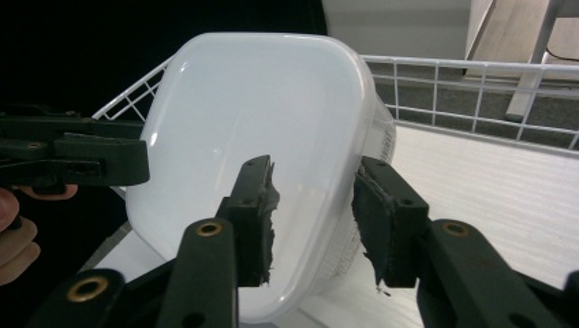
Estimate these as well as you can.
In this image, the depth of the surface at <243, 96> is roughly 17 cm.
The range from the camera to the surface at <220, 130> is 17 cm.
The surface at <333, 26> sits 160 cm from the camera.
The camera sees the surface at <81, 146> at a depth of 14 cm.
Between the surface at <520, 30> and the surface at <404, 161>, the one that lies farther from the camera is the surface at <520, 30>.
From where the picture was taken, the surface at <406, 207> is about 7 cm away.
